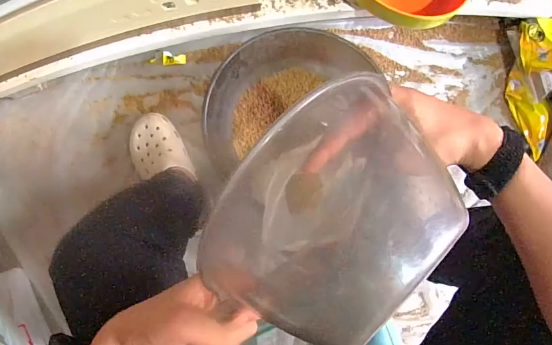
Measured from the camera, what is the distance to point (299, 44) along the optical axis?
717mm

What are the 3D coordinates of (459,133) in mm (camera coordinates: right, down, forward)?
(136, -33, 281)

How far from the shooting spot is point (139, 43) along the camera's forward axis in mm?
744

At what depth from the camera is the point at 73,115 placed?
0.802 m

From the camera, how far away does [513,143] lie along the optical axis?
0.276 m

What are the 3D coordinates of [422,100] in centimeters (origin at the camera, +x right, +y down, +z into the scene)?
(10.8, -5.6, 28.6)

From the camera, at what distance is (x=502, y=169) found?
10.94 inches

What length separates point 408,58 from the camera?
0.814 metres

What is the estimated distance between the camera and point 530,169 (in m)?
0.274

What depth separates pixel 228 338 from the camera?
280 millimetres

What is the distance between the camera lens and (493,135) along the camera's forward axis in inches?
10.98
